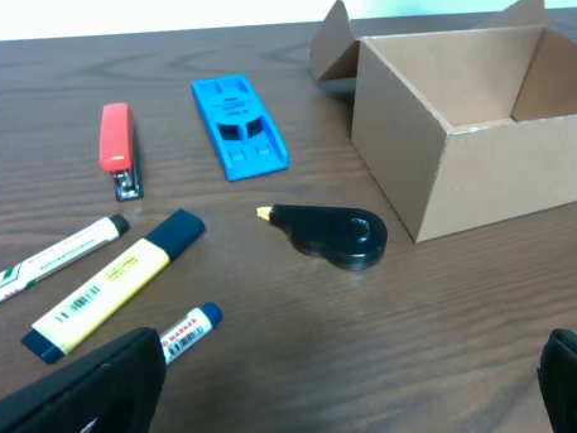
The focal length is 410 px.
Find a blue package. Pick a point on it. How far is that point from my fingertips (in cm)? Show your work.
Where the fingertips would meet: at (345, 351), depth ≈ 9.5 cm
Blue package: at (240, 128), depth ≈ 34.9 cm
Forward = object depth - fingertip depth = 34.9 - 9.5 = 25.4 cm
Right of the fingertips ≈ -9.1 cm
Down from the fingertips ≈ -10.0 cm
Total distance = √(forward² + right² + down²) = √(25.4² + (-9.1)² + (-10.0)²) = 28.8 cm
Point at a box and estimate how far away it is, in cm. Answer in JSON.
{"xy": [552, 124], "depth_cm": 26.8}
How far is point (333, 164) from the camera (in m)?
0.363
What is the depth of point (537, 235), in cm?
32.2
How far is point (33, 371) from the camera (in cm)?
21.6
